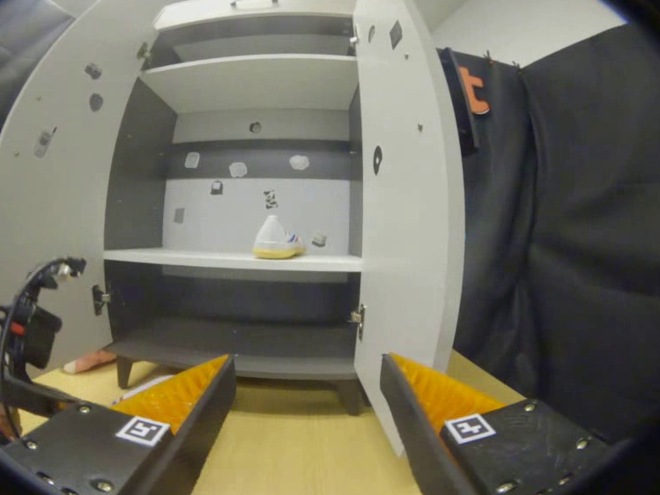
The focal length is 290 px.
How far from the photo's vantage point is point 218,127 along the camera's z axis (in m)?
0.703

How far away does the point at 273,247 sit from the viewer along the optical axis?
18.95 inches

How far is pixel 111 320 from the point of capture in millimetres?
487

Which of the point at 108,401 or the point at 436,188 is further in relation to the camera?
the point at 108,401

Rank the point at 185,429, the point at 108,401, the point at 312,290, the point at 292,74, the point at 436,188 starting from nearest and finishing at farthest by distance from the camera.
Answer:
1. the point at 185,429
2. the point at 436,188
3. the point at 108,401
4. the point at 292,74
5. the point at 312,290

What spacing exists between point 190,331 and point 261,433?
326mm

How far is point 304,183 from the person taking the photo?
2.496ft

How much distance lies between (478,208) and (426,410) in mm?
974

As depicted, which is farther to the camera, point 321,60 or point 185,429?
point 321,60

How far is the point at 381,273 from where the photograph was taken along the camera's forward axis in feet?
1.249

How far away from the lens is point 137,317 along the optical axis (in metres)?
0.594

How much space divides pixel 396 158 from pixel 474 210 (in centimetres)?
72.4

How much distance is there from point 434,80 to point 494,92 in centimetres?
104.4

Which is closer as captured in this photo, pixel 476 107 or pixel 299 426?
pixel 299 426

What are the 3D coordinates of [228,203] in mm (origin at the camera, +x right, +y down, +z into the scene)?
(-278, -137, 733)

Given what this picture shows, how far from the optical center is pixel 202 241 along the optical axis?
73.5 centimetres

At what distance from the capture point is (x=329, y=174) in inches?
30.39

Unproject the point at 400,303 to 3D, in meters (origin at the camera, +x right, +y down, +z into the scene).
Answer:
(0.079, 0.070, 0.302)

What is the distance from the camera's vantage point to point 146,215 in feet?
2.109

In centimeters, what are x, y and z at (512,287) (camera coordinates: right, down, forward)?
(72.1, 17.9, 93.4)

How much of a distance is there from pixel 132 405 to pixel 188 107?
0.889 metres

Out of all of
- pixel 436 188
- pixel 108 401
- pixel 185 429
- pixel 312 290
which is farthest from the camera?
pixel 312 290

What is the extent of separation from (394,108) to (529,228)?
0.896 metres
